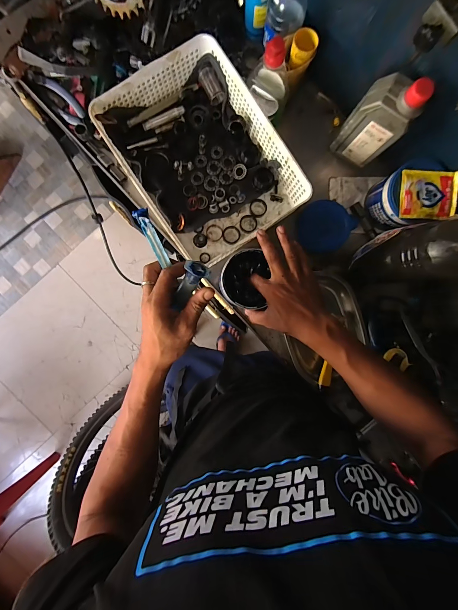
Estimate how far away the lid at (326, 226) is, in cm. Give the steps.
Edge pixels: (295, 225), (357, 225)
True span ≈ 12.5 cm
Span in the image = 357 - 295 = 62 px
Focal length ≈ 280 px
Distance from the camera = focal length · true span / span in the image = 280 · 12.5 / 62 = 56.5 cm
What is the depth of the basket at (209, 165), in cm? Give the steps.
Edge pixels: (142, 67), (252, 238)
True span ≈ 37.0 cm
Span in the image = √((252 - 142)² + (238 - 67)²) = 203 px
Distance from the camera = focal length · true span / span in the image = 280 · 37.0 / 203 = 51.0 cm
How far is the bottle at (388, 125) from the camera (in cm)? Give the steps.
Edge pixels: (426, 77), (357, 166)
True span ≈ 18.5 cm
Span in the image = √((426 - 357)² + (166 - 77)²) = 113 px
Distance from the camera = focal length · true span / span in the image = 280 · 18.5 / 113 = 45.8 cm
